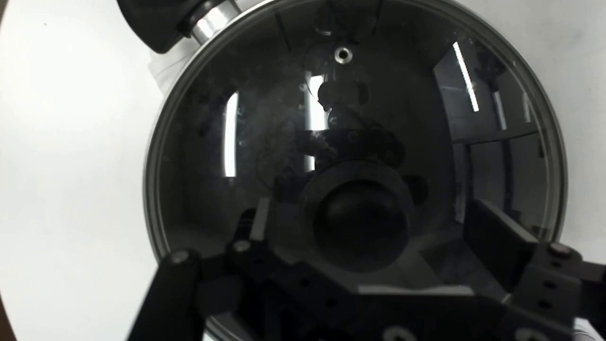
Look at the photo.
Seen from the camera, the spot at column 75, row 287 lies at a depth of 0.344 m.
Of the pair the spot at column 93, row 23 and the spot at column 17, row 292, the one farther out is the spot at column 17, row 292.
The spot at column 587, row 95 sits 0.291 m from the camera.
